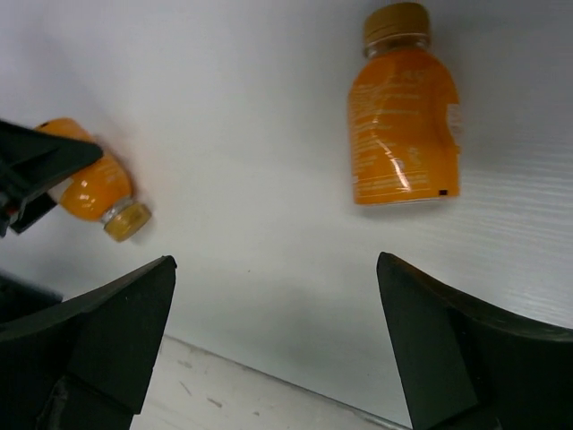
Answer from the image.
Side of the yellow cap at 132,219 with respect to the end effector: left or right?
Left.
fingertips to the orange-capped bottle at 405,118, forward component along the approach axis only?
8.1cm.
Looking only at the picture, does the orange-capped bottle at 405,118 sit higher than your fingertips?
Yes.
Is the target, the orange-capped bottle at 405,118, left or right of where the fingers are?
Right.
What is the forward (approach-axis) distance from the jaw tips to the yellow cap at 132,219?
12.5cm.
